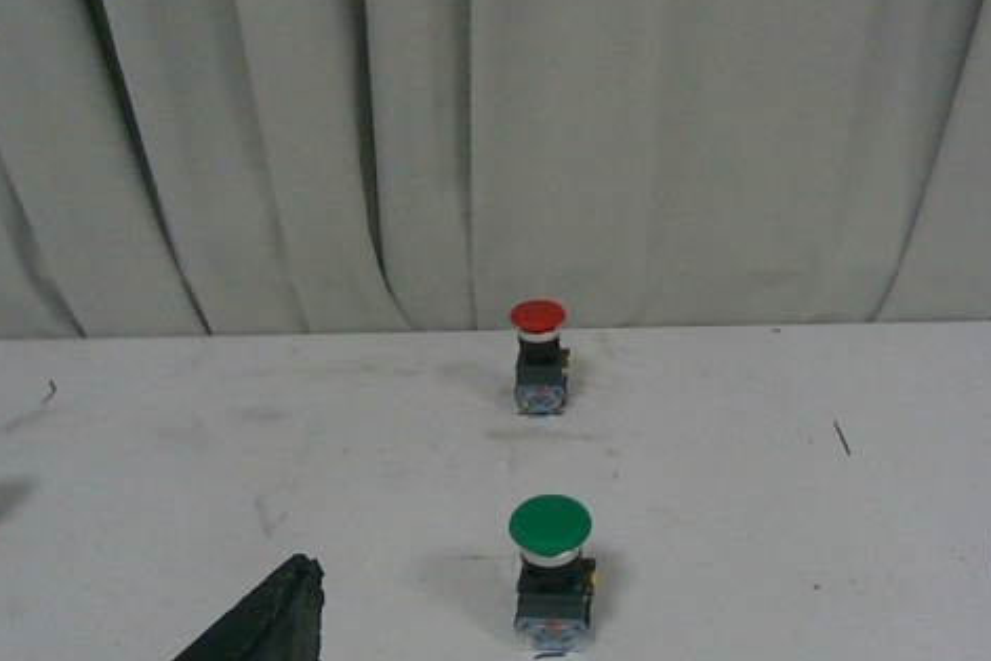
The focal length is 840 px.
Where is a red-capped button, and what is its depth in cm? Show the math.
Position in the image: (535, 316)
Edge pixels: (510, 316), (564, 316)
Size in the image = 564 - 510 = 54 px
Physical size ≈ 3.8 cm
Depth = focal length * physical size / size in the image = 840 * 3.8 / 54 = 59.1 cm
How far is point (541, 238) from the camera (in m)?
0.654
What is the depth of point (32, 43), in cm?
56.2
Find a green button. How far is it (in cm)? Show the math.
Position in the image: (550, 523)
Edge pixels: (510, 526), (590, 526)
Size in the image = 590 - 510 = 80 px
Physical size ≈ 3.7 cm
Depth = focal length * physical size / size in the image = 840 * 3.7 / 80 = 38.9 cm
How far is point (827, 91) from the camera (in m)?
0.584
